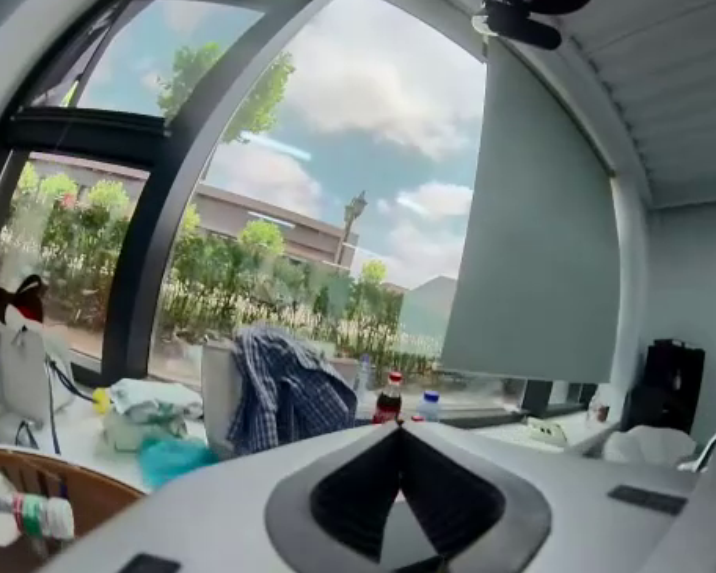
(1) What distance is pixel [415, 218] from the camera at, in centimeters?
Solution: 74.1 cm
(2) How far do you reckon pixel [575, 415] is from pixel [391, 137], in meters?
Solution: 1.927 m
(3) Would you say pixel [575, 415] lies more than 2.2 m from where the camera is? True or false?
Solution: false
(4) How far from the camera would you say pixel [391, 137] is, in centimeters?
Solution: 71.4 cm
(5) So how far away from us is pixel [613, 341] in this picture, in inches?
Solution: 44.2 in
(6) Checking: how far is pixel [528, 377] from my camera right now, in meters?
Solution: 0.772 m
